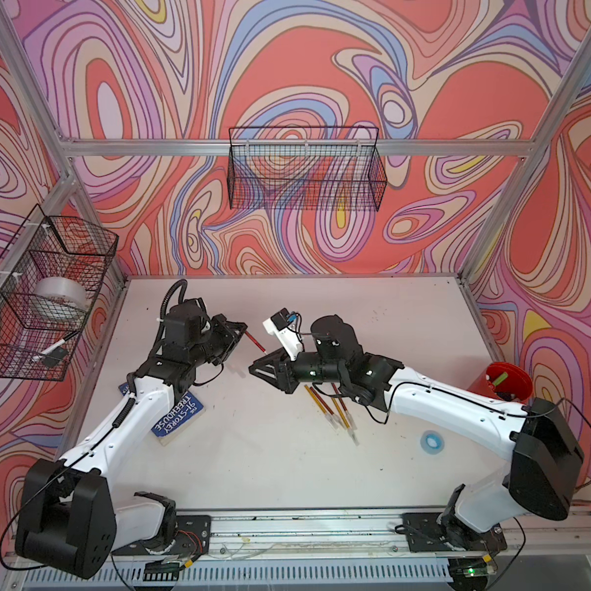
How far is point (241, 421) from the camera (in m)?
0.908
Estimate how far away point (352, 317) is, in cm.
112.2
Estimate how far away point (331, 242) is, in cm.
117.5
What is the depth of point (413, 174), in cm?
100.5
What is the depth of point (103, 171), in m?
0.966
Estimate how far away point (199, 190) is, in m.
1.032
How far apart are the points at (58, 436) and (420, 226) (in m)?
1.186
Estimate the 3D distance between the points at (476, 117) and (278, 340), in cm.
76.4
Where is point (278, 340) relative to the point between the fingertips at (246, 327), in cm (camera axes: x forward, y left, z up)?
-16.0, -7.4, -1.5
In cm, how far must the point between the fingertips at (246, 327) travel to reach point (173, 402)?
27.9
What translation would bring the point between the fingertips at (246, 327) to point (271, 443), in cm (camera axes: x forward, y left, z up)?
6.3, -5.6, -28.6
